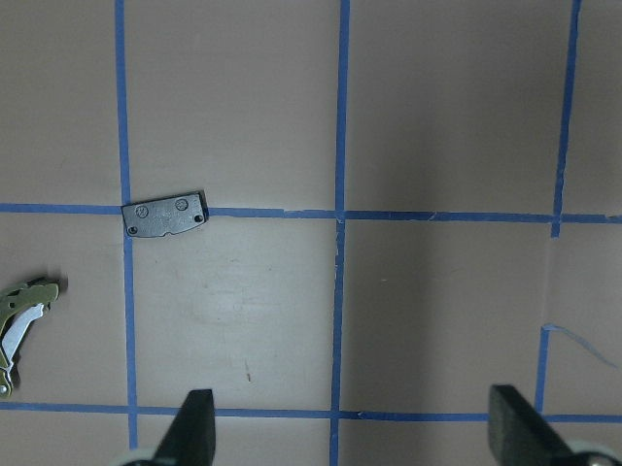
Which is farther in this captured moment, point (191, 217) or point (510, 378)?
point (510, 378)

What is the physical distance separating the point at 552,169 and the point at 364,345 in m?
0.29

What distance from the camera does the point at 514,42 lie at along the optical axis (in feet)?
1.58

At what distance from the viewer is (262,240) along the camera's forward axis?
0.51m

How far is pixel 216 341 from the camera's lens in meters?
0.53

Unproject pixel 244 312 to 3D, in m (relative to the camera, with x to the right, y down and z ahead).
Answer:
(-0.080, 0.090, 0.522)

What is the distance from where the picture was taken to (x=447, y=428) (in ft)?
1.77

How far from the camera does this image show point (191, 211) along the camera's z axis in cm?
49.7

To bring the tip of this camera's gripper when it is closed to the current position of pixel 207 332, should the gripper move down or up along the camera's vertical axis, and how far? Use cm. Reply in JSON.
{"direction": "down", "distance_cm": 5.7}

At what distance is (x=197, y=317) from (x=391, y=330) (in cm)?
22.5

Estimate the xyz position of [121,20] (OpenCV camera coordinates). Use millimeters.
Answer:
(-205, -229, 480)

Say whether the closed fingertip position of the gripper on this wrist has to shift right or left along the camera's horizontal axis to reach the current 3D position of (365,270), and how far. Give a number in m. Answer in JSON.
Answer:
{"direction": "right", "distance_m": 0.047}

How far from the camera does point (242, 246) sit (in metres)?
0.51

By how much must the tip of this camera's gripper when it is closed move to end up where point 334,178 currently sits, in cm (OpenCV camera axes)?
(1.1, -12.1, 34.1)

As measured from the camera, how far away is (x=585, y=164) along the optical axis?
1.632ft

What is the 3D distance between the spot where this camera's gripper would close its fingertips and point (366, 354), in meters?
0.38

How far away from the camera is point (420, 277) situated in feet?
1.69

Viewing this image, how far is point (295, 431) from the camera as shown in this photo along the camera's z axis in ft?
1.77

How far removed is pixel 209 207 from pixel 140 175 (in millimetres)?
84

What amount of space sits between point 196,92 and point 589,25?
0.43m

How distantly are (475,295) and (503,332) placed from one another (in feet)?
0.18

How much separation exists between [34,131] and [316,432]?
18.58 inches

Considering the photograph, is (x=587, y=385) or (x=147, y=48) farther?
(x=587, y=385)

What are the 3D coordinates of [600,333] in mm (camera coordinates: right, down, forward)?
(333, 115, 523)
